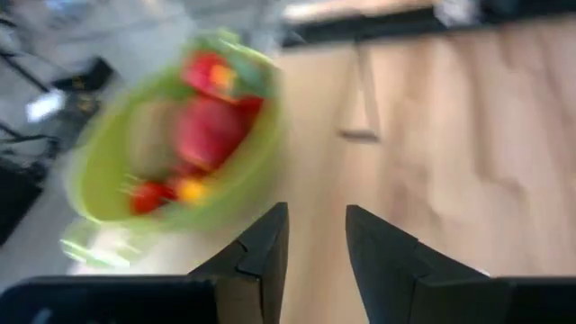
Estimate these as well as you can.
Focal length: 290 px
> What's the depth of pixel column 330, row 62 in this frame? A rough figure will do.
Approx. 2 ft
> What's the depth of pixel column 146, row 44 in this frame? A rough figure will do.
Approx. 10 ft
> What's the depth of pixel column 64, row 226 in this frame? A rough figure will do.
Approx. 6 ft
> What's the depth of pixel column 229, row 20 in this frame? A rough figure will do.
Approx. 9 ft
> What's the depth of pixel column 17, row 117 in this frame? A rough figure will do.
Approx. 9 ft
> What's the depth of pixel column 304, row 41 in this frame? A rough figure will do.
Approx. 2 ft
